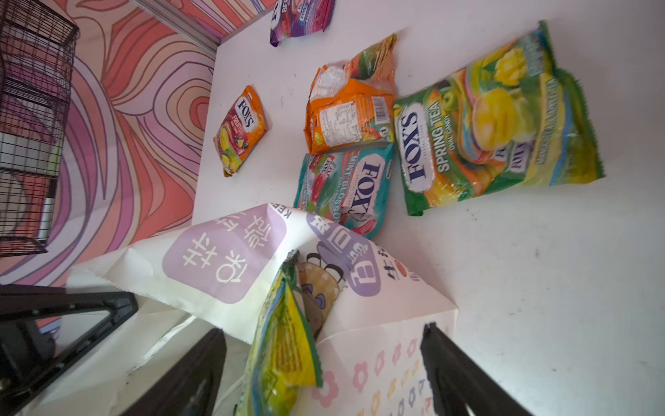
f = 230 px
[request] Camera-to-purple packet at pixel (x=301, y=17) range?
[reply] ~40.4 cm
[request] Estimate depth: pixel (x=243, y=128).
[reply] ~46.4 cm
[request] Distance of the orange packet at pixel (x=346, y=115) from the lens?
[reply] ~30.2 cm
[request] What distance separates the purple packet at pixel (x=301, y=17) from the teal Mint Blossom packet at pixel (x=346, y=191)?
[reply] ~32.3 cm
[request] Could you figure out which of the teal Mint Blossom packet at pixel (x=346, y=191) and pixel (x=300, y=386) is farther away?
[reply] the teal Mint Blossom packet at pixel (x=346, y=191)
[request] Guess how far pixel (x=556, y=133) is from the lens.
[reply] ~19.8 cm
